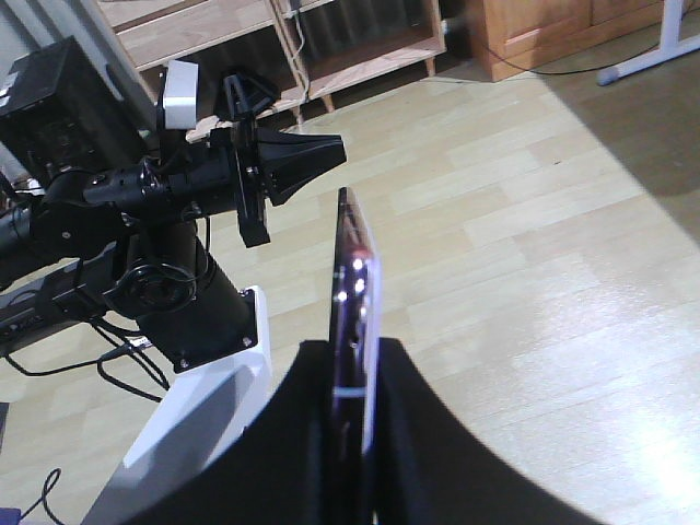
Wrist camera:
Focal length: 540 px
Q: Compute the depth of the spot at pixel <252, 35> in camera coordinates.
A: 2.34m
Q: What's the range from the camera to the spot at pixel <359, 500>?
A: 0.08m
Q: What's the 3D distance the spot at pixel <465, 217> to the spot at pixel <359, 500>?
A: 1.65m
